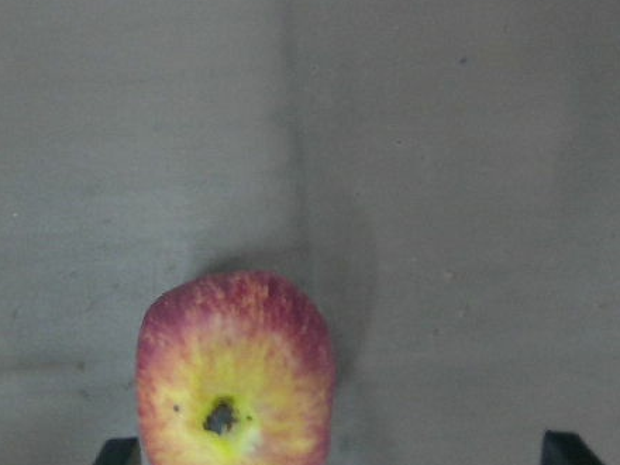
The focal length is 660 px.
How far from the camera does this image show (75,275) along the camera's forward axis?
9.24 inches

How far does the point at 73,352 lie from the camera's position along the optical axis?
0.236 m

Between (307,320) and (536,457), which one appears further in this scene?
(536,457)

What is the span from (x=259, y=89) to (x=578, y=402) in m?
0.159

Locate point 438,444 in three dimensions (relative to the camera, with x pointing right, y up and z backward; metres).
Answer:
(0.046, -0.076, -0.238)

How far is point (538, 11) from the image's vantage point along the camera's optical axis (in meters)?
0.231

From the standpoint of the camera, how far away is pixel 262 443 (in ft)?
0.565

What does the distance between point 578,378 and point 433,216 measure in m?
0.077

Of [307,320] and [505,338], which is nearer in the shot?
[307,320]

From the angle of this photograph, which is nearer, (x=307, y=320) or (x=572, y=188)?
(x=307, y=320)

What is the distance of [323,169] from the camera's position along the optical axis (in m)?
0.233

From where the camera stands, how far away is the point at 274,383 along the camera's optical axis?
0.565 ft

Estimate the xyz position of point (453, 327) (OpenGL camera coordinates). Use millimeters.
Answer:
(51, -34, -236)

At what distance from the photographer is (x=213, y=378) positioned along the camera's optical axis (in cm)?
17.2

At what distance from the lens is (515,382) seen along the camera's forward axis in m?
0.237

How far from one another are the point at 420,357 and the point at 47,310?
0.136 metres

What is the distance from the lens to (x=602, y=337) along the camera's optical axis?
237mm

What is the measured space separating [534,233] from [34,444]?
0.196 metres

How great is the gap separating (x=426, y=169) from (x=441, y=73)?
3.4cm

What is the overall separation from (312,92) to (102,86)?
2.96 inches

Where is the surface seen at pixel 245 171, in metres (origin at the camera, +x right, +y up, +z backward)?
(-0.023, 0.022, -0.233)
